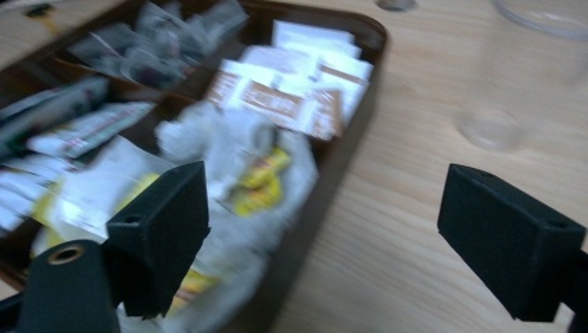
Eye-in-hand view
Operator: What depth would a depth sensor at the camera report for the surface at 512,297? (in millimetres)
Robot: 66 millimetres
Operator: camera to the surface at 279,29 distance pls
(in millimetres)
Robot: 267 millimetres
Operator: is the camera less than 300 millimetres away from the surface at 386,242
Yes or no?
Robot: Yes
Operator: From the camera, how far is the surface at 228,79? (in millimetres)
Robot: 235 millimetres
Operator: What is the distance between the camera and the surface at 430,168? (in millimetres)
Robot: 213 millimetres
